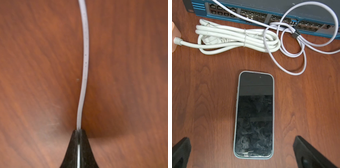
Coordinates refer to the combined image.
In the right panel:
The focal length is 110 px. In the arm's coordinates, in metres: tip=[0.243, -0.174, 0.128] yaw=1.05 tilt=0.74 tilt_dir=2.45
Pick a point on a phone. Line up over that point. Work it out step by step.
Phone: at (254, 116)
Going straight down, the gripper lands at: (234, 124)
Offset right in the picture ~ 0.038 m
Offset up in the picture ~ 0.012 m
Picture right, in the arm's axes = (cos(yaw), sin(yaw)) = (cos(1.05), sin(1.05)) = (0.498, 0.867)
Picture up, in the arm's axes = (-sin(yaw), cos(yaw)) = (-0.867, 0.498)
Move = offset right * picture right + offset up * picture up = 0.038 * (0.498, 0.867) + 0.012 * (-0.867, 0.498) = (0.009, 0.039) m
New position = tip + move = (0.243, -0.174) + (0.009, 0.039) = (0.252, -0.135) m
Distance to move = sqrt(0.009**2 + 0.039**2) = 0.040 m
Lined up to begin with (within 0.02 m)? 0.040 >= 0.02, so no
